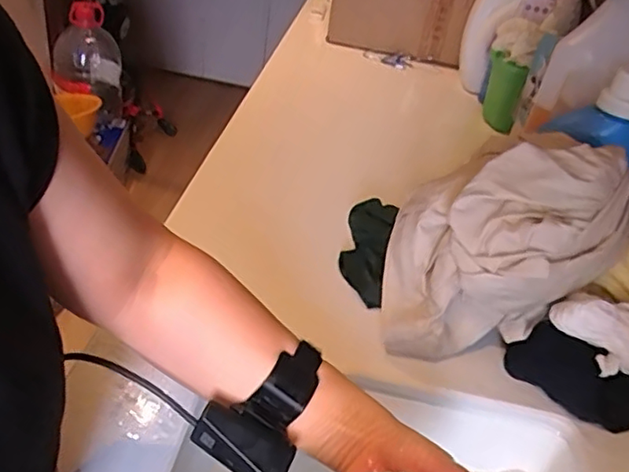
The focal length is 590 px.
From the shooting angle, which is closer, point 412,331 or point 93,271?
point 93,271

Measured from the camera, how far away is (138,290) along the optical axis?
0.404m

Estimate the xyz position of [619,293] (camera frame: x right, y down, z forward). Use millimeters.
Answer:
(304, 57, 600)

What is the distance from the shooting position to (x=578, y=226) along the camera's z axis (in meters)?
0.524

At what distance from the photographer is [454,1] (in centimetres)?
126.5

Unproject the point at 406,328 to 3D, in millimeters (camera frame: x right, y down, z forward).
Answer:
(88, 89, 571)

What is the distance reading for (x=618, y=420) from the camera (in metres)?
0.554

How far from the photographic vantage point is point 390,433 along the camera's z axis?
42.2 cm

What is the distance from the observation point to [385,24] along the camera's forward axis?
1.325 metres

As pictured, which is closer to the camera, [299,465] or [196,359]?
[196,359]

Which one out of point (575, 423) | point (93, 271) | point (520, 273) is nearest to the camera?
point (93, 271)

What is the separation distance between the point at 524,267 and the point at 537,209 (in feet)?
0.174

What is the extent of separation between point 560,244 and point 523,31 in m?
0.629

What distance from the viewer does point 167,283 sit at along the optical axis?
414 millimetres

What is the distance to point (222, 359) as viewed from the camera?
1.364 ft

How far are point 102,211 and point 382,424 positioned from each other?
0.802 ft

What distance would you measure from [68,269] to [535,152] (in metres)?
0.407

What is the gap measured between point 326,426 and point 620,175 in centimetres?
35.9

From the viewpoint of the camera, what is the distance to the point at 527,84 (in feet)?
3.352

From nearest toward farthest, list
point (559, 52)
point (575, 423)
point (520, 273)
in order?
point (520, 273), point (575, 423), point (559, 52)

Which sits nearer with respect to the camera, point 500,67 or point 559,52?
point 559,52

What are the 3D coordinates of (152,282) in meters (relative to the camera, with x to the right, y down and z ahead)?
(-0.113, 0.032, 0.409)

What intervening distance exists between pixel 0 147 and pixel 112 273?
126 mm
